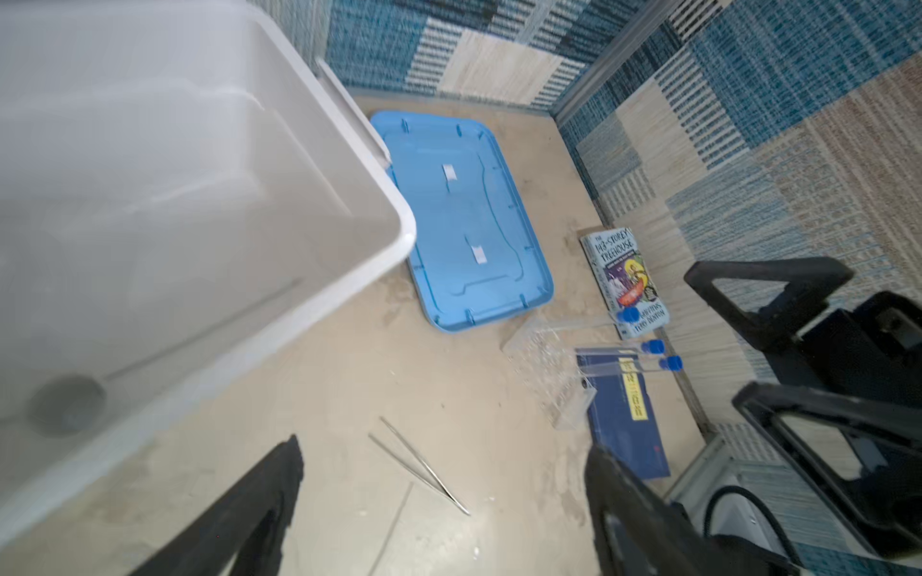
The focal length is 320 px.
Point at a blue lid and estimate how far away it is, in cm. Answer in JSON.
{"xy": [481, 274], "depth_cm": 48.7}
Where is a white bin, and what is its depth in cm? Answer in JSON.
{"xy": [203, 207], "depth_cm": 34.2}
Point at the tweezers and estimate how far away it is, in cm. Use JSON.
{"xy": [440, 488], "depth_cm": 36.1}
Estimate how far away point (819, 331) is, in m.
0.207
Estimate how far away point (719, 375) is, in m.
0.619
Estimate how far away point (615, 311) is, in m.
0.594
